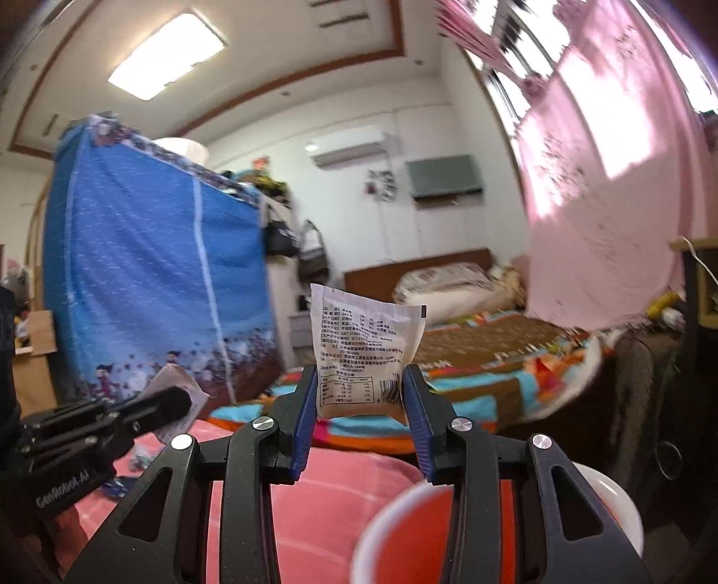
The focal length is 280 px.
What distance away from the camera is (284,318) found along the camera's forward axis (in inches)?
88.23

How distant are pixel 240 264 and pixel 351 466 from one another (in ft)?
5.145

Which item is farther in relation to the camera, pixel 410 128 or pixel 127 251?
pixel 410 128

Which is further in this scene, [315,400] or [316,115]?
[316,115]

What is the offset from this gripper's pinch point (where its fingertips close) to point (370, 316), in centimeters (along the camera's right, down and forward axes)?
(0.6, -2.9, 0.2)

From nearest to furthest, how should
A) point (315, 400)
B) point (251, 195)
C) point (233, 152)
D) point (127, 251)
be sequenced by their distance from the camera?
point (315, 400) < point (127, 251) < point (251, 195) < point (233, 152)

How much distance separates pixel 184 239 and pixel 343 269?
172.9 cm

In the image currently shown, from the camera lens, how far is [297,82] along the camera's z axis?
2.379 meters

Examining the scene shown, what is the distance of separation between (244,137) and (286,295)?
2.306 m

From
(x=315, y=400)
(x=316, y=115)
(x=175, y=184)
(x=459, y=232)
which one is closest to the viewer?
(x=315, y=400)

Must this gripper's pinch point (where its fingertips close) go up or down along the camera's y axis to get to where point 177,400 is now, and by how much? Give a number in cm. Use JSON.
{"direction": "down", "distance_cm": 1.9}

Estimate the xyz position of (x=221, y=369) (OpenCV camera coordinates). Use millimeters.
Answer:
(-684, 353, 1264)

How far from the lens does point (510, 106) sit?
1.389 metres

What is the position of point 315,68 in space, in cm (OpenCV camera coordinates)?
(-44.4, -255.4, 224.1)

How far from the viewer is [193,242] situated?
1.228m

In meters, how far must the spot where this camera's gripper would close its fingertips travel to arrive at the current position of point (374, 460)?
0.299

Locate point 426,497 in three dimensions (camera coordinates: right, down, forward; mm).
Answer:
(80, 223, 246)

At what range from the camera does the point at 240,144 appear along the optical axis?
115.85 inches

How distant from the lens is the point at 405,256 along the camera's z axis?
8.549 ft

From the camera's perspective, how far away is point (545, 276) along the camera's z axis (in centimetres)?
132.9

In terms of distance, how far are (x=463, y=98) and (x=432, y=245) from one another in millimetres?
1555

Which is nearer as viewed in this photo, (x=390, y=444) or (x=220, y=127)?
(x=390, y=444)

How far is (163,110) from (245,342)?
3214 millimetres

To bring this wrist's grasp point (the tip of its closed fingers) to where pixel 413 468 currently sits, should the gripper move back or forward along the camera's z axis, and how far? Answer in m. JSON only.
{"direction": "forward", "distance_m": 0.291}

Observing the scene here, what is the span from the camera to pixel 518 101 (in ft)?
4.173

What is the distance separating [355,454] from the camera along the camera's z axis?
35.9 cm

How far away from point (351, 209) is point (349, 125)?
3.423ft
